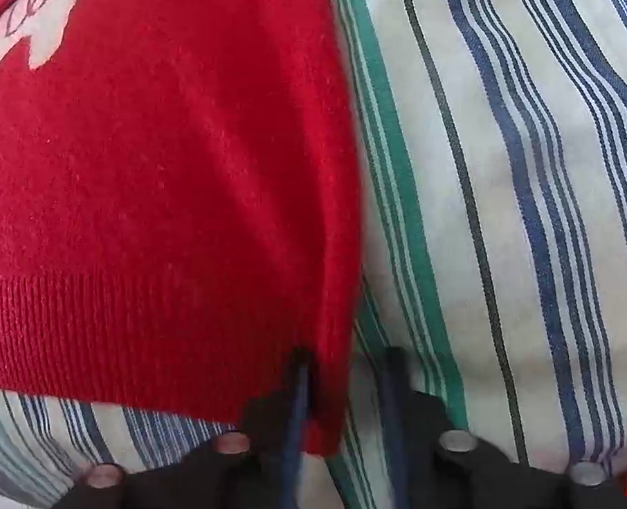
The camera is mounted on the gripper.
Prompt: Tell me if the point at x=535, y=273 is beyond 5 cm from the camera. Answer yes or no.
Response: Yes

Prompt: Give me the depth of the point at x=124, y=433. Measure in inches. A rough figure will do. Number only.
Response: 5

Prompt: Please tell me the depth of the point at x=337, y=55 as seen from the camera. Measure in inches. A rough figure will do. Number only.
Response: 5

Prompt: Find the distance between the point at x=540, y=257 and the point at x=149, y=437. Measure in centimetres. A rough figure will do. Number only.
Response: 14

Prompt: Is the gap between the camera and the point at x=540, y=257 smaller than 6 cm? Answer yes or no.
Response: No

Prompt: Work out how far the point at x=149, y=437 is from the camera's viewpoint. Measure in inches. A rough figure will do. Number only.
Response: 5

